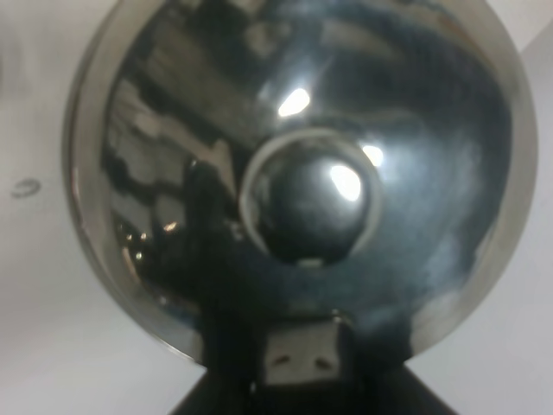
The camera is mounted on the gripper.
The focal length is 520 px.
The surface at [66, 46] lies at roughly 17.7 centimetres from the camera.
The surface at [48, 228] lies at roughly 21.9 centimetres from the camera.
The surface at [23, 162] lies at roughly 19.4 centimetres from the camera.
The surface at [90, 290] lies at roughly 25.7 centimetres from the camera.
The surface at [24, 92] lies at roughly 17.8 centimetres from the camera.
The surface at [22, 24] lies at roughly 16.5 centimetres from the camera.
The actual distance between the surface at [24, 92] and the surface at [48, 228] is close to 6.3 centimetres.
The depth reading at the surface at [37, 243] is 22.0 centimetres.
